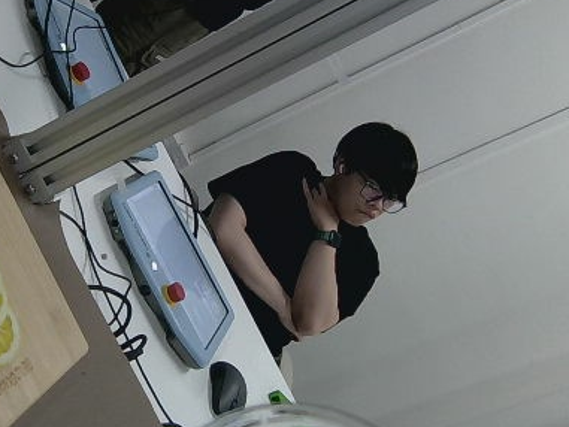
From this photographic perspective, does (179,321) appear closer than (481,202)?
Yes

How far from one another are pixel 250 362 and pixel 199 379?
24.0cm

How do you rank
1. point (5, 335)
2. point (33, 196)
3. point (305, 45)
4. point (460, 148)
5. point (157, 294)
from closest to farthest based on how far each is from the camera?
1. point (5, 335)
2. point (305, 45)
3. point (33, 196)
4. point (157, 294)
5. point (460, 148)

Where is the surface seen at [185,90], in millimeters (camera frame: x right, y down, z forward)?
(-85, -107, 590)

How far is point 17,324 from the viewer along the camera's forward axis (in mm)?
521

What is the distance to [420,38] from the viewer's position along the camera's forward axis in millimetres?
2396

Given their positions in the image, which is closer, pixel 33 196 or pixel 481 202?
pixel 33 196

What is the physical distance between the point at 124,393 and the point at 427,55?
6.550 ft

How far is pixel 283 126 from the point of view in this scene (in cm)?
253.6

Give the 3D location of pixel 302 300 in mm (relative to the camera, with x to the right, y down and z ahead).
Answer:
(42, 209, 1675)

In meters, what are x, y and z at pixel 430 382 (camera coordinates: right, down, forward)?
(0.555, 0.646, 2.721)

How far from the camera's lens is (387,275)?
2638 millimetres

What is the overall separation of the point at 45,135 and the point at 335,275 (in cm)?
116.5

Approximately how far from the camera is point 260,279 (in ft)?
5.391

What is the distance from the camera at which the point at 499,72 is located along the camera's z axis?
239.5cm

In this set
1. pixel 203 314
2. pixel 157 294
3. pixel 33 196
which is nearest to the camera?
pixel 33 196

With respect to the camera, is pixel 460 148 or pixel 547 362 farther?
pixel 547 362

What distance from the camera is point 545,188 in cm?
248.2

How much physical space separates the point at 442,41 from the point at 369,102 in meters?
0.317

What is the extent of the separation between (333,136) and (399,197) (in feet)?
2.789

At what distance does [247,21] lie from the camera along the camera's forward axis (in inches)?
22.38

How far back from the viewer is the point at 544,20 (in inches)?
91.93

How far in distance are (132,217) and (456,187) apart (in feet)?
5.657
